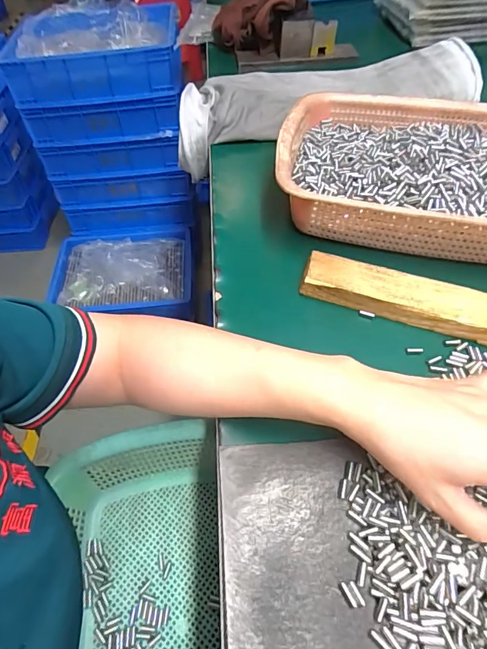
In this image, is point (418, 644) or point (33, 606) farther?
point (418, 644)

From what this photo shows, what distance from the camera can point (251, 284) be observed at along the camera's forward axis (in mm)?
402

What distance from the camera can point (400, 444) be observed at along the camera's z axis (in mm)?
246

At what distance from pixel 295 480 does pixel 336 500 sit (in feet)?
0.094

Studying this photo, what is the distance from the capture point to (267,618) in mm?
252

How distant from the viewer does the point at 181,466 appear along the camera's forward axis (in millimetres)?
421

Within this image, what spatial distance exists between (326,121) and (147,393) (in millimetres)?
391

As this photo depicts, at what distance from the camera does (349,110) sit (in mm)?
482

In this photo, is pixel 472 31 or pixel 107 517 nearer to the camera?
pixel 107 517

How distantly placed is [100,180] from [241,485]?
3.192ft

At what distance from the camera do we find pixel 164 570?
0.389 m

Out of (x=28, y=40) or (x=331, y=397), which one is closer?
(x=331, y=397)

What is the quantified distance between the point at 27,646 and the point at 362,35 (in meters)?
1.110

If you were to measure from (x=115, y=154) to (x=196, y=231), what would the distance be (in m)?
0.324

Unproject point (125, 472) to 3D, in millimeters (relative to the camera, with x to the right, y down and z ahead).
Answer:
(-122, 148, 411)

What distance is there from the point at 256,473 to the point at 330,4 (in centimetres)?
96.5

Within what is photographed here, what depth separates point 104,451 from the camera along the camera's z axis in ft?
1.251

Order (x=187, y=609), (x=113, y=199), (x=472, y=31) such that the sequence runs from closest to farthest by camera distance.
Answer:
1. (x=187, y=609)
2. (x=472, y=31)
3. (x=113, y=199)

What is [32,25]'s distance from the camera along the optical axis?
85.4 cm

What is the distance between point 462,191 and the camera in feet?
1.293

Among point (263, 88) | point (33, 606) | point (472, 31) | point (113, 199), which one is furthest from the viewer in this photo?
point (113, 199)

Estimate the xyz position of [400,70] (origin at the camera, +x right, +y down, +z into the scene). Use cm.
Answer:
(22.2, -36.7, 58.0)

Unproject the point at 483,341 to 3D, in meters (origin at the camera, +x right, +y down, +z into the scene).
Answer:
(0.198, 0.012, 0.360)
